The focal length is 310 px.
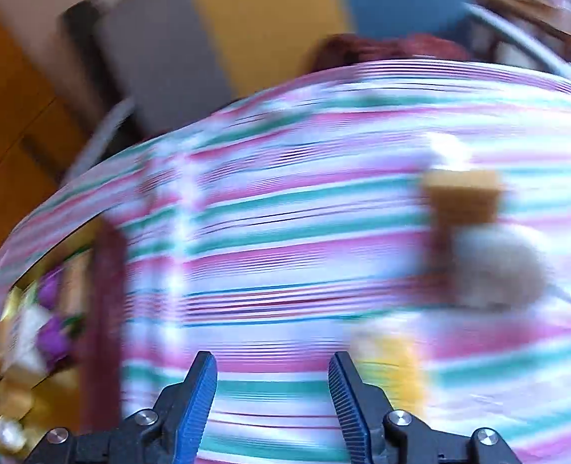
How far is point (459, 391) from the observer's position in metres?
0.16

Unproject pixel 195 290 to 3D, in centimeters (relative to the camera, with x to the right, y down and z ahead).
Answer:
(-8.3, 5.3, 27.0)

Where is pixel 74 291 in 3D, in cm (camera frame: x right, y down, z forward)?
(-26.0, 6.5, 31.0)

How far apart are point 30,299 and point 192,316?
0.32 meters

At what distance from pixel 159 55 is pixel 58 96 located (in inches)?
28.79

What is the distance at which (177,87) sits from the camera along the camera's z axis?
89.0 cm

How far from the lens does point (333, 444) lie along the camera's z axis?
0.16 meters

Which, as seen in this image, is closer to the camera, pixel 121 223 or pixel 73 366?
pixel 73 366

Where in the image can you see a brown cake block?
(462, 199)

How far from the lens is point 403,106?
1.131ft

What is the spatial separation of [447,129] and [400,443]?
34.0 cm

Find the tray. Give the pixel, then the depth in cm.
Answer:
(104, 307), 24.5 cm

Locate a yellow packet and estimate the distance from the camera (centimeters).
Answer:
(394,367), 16.4 centimeters

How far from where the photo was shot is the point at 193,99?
3.013ft

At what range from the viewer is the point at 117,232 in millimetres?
321

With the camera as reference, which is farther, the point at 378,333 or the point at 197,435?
the point at 378,333

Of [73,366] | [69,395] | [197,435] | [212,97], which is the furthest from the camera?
[212,97]

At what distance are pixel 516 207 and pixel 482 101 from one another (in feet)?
0.60

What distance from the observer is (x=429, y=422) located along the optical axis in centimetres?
15.1

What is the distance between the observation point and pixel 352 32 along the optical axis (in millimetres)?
724
